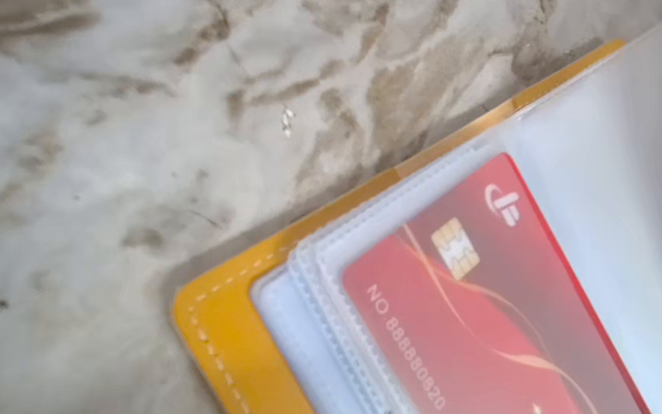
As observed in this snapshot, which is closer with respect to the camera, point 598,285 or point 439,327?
point 439,327

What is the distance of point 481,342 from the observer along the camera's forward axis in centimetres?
10.2

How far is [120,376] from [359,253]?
47 mm

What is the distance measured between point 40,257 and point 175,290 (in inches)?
0.86

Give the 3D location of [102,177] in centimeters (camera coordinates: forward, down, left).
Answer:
(9.7, -0.4, 4.1)

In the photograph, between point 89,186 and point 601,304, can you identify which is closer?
point 89,186

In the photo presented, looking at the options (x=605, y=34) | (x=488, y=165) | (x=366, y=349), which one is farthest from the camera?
(x=605, y=34)

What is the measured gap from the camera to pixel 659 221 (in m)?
0.128

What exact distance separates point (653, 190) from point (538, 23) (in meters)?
0.061

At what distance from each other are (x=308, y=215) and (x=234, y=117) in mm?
25

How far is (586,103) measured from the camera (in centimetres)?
13.7

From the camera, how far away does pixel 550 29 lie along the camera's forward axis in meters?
0.162

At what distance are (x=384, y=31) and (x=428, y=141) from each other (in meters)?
0.028

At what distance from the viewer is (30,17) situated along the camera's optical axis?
0.102 m

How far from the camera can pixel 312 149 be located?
0.116 m

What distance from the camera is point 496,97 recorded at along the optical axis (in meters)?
0.144

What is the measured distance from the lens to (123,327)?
0.298ft

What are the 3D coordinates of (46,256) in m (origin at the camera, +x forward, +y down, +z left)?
(0.090, 0.009, 0.048)

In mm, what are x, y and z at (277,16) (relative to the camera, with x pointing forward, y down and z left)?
(123, -39, 11)

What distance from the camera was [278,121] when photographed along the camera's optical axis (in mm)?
115

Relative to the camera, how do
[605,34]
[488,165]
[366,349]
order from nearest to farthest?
[366,349], [488,165], [605,34]

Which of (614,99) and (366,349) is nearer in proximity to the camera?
(366,349)

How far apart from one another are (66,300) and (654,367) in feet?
0.458
